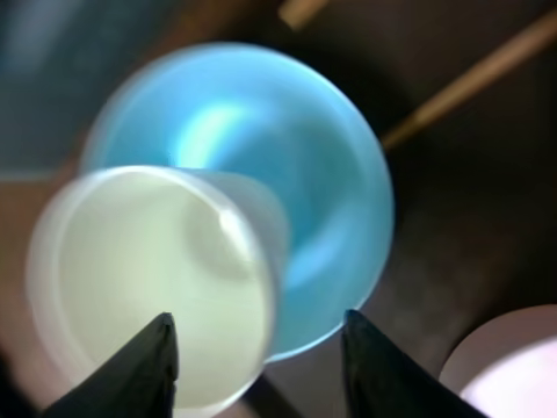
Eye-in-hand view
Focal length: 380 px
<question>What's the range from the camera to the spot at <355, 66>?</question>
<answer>170 mm</answer>
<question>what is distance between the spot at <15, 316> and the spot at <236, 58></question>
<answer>215 mm</answer>
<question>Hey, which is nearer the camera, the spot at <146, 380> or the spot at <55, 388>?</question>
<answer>the spot at <146, 380></answer>
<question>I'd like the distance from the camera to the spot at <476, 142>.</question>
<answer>168 mm</answer>
